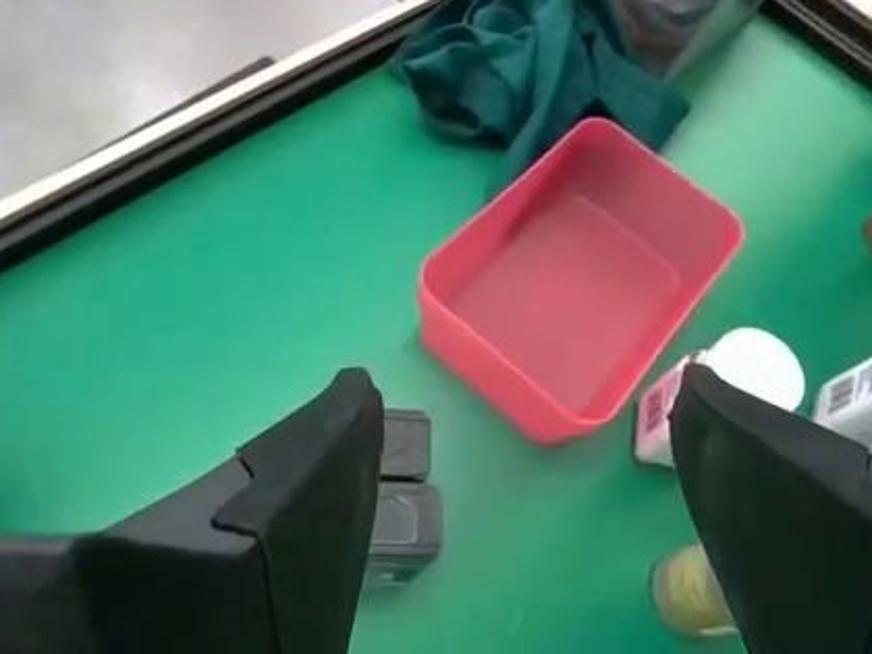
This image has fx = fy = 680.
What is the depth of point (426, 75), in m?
0.463
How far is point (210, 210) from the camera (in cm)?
42.9
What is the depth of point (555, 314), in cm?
43.9
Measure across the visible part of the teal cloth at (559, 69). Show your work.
Real span ≈ 14.9 cm
Opposite edges: (456, 138), (621, 29)
Span in the image = √((621 - 456)² + (138 - 29)²) = 198 px
